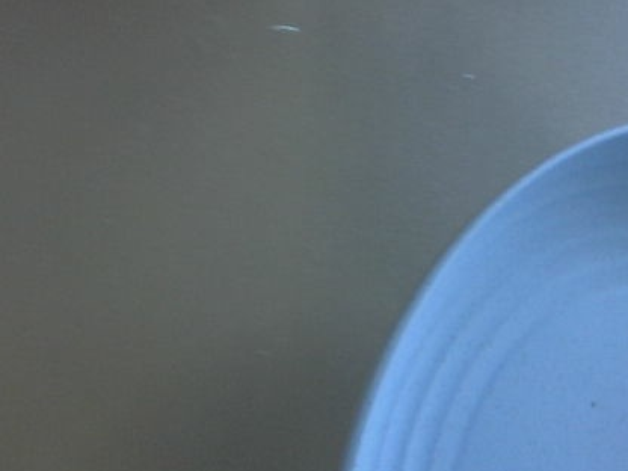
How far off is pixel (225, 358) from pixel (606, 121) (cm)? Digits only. 18.4
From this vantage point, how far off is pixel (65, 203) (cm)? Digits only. 21.9
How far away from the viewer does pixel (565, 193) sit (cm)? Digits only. 19.8
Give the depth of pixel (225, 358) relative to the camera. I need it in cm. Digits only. 23.7
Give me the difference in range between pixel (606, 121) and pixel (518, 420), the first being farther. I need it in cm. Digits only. 9.0
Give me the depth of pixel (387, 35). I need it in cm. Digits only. 26.0
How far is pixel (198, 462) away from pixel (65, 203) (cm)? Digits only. 9.5
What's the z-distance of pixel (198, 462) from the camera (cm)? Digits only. 23.2
